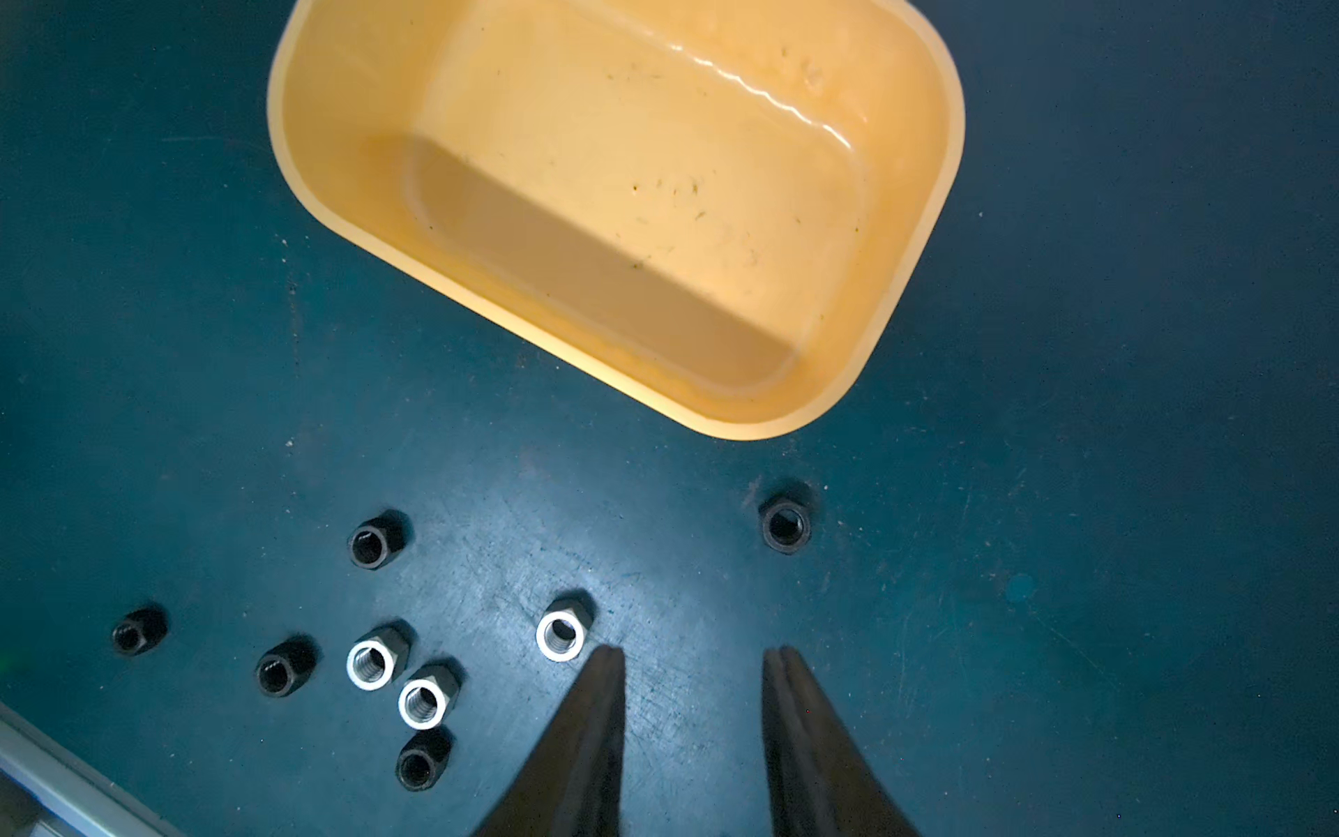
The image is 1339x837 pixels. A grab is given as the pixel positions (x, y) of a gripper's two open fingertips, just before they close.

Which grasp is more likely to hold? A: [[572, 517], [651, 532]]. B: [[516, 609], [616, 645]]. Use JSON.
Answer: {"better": "B", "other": "misses"}

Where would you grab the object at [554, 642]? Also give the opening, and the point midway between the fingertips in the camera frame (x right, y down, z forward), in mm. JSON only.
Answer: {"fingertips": [[527, 598], [603, 653]], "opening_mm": 46, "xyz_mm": [-58, 101, 237]}

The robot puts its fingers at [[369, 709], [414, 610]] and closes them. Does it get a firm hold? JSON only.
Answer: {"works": true}

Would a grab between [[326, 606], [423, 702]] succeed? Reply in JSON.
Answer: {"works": false, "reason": "blocked"}

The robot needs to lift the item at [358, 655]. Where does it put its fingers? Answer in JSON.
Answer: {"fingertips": [[361, 708], [410, 603]]}

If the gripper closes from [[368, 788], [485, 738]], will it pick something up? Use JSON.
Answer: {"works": true}

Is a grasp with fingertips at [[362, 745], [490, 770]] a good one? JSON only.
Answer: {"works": true}

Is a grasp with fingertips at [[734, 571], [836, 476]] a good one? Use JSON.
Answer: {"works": true}

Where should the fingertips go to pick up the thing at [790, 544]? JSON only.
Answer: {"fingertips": [[748, 555], [819, 490]]}

